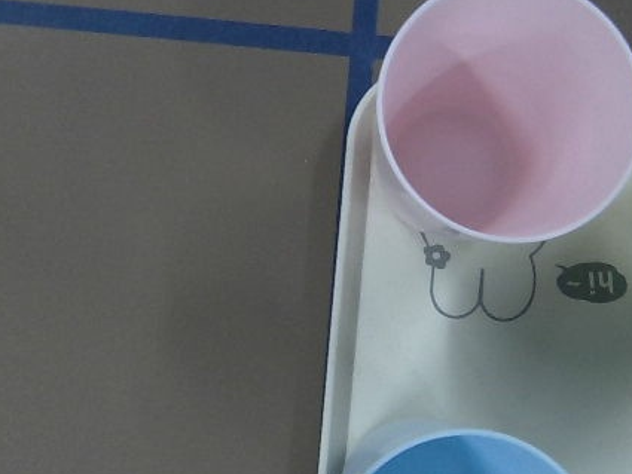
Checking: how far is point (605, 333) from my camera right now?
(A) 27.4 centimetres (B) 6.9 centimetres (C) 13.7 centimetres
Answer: (A) 27.4 centimetres
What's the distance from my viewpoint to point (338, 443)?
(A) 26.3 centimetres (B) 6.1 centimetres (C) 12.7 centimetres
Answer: (A) 26.3 centimetres
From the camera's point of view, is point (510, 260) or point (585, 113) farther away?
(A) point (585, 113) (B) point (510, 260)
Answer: (B) point (510, 260)
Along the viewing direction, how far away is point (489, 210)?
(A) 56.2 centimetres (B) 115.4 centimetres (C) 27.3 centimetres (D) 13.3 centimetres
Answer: (C) 27.3 centimetres
